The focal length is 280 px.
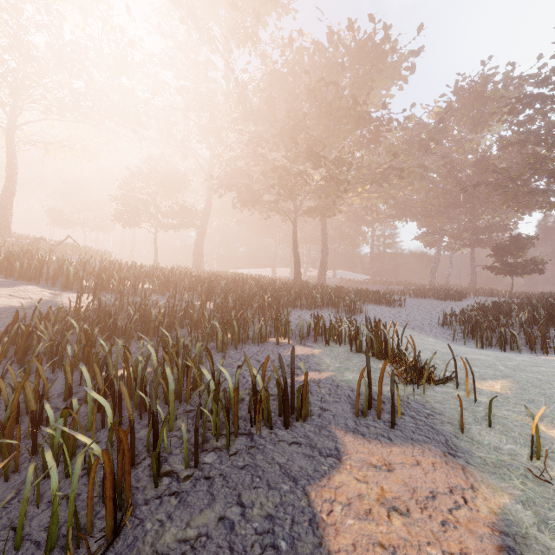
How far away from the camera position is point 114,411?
194 inches

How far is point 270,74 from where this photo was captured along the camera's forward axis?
93.4ft

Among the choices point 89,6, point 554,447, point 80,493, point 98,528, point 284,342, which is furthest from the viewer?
point 89,6

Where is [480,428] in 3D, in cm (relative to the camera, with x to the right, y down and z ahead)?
(337, 251, 460)

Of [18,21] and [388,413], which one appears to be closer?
[388,413]

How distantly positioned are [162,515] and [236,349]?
6577mm

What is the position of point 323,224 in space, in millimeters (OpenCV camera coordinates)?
(6814, -7982, 41531)

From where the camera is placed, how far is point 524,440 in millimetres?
4258

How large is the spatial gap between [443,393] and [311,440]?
11.5ft

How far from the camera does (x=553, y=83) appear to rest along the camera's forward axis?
25844 millimetres

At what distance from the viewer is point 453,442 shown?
4.21 metres

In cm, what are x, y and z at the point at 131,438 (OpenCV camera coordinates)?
(-193, 212, 366)

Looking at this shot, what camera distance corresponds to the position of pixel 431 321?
18609 mm

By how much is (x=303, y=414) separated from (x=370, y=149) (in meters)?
37.5

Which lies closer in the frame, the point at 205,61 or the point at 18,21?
the point at 18,21

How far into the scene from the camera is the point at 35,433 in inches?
151

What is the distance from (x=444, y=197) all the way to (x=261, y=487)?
52.3 metres

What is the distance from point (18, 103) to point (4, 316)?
67.2 feet

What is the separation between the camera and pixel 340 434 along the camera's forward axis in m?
4.42

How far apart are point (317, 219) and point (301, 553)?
5836 cm

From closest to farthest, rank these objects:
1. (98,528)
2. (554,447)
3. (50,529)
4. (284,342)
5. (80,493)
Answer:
(50,529) → (98,528) → (80,493) → (554,447) → (284,342)

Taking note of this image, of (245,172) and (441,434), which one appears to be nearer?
(441,434)

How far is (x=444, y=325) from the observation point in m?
17.4
